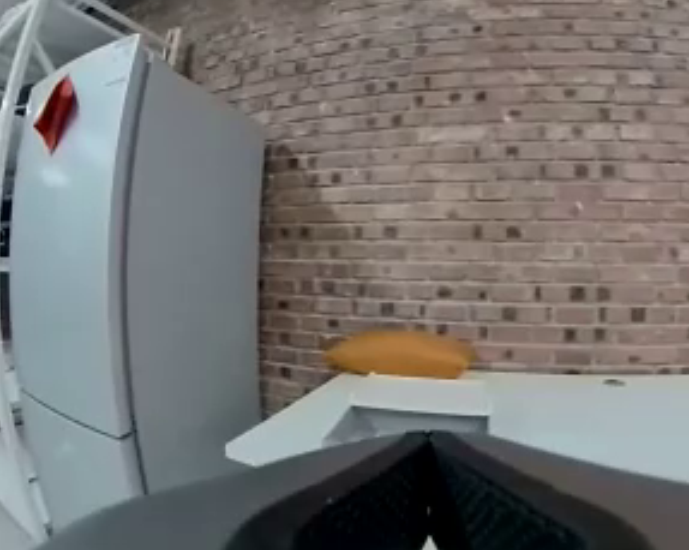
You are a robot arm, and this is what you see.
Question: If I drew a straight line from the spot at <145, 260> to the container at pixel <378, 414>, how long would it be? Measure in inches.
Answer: They're about 23.6 in apart.

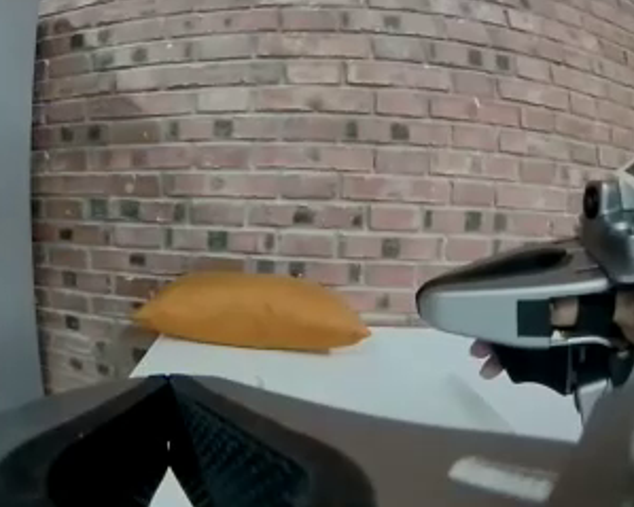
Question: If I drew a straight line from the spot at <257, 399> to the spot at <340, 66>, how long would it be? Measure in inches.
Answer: They're about 27.8 in apart.

